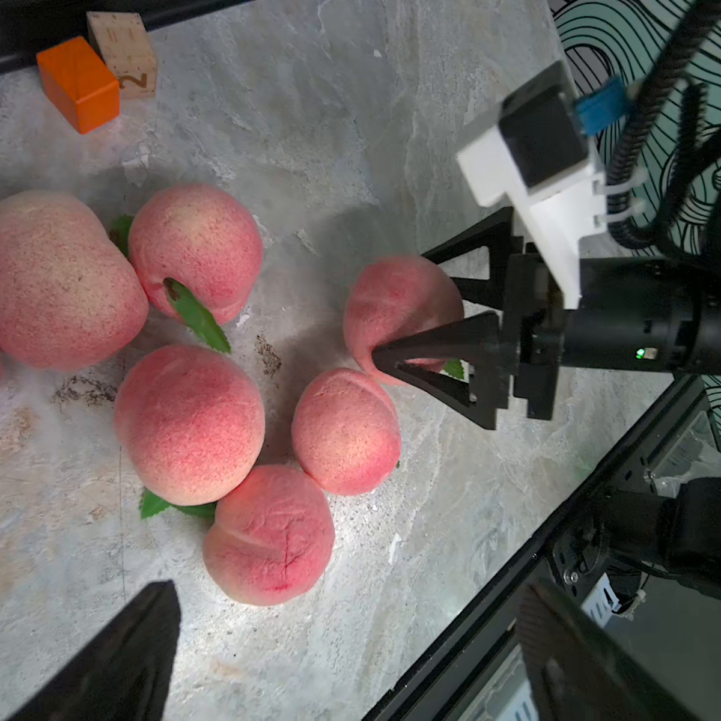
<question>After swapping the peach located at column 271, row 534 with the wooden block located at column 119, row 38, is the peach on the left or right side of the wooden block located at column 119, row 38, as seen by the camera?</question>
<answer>left</answer>
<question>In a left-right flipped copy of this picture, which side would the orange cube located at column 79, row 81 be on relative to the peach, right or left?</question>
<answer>right</answer>
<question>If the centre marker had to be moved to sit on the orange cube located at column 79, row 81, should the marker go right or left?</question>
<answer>left</answer>
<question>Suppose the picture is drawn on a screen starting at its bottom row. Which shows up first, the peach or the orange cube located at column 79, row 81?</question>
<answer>the peach</answer>
